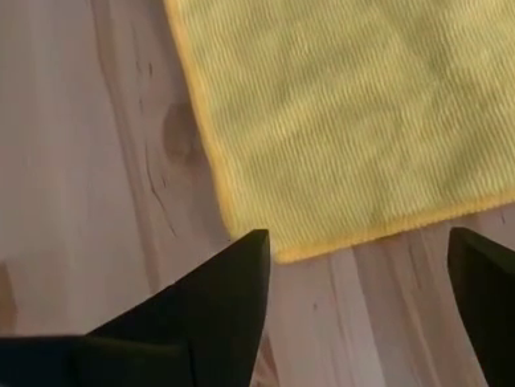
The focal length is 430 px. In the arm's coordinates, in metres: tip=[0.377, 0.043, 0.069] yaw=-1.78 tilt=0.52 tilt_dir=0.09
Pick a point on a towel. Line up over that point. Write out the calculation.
Towel: at (437, 73)
Spot straight below the gripper: (376, 241)
Error right in the picture ~ 0.027 m
Error up in the picture ~ 0.073 m
Picture right, in the arm's axes = (cos(yaw), sin(yaw)) = (cos(-1.78), sin(-1.78)) = (-0.208, -0.978)
Picture up, in the arm's axes = (-sin(yaw), cos(yaw)) = (0.978, -0.208)
Move = error right * picture right + error up * picture up = 0.027 * (-0.208, -0.978) + 0.073 * (0.978, -0.208) = (0.066, -0.042) m
Target = tip + move = (0.377, 0.043) + (0.066, -0.042) = (0.443, 0.001) m
Distance to move = sqrt(0.066**2 + (-0.042)**2) = 0.078 m
Lined up before moving (within 0.02 m)? 0.078 >= 0.02, so no
